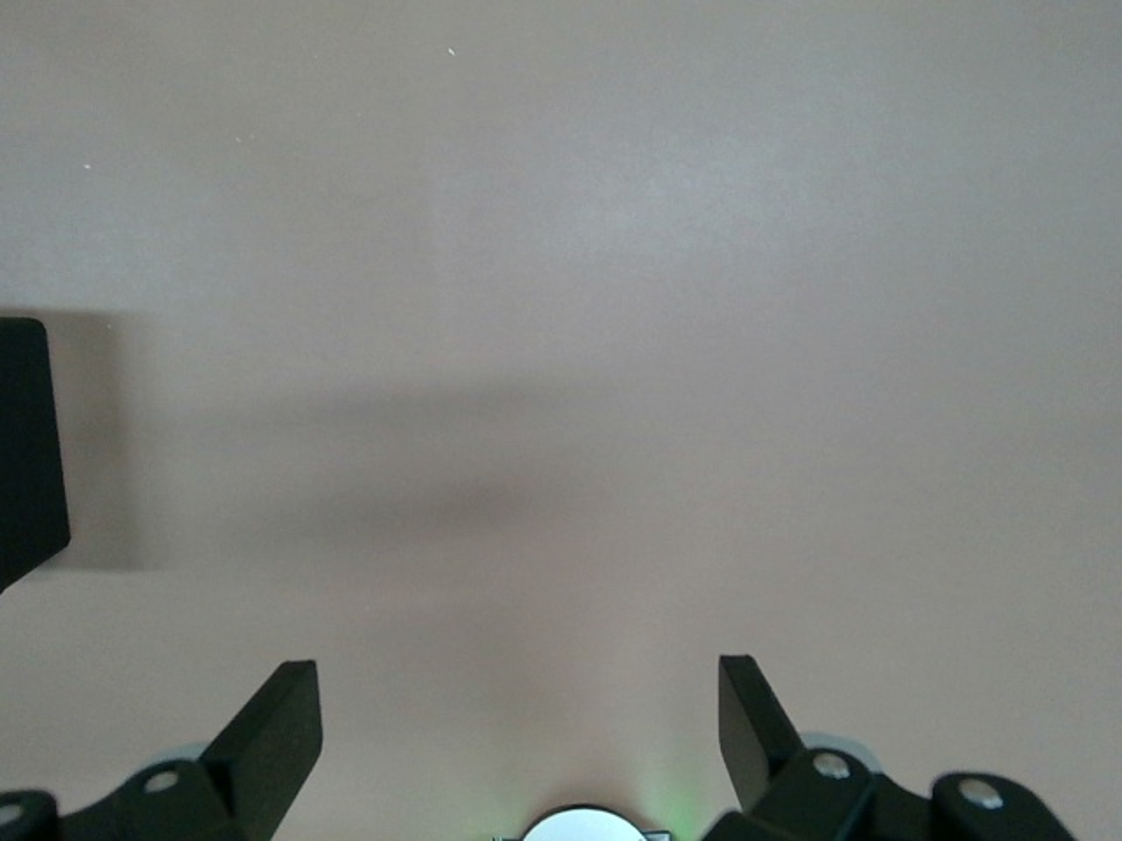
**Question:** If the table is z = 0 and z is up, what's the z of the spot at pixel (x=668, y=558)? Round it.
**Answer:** Relative to the table, the height of the spot at pixel (x=668, y=558) is 0 centimeters.

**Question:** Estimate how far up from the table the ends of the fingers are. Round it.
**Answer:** The fingertips are 46 centimeters off the table.

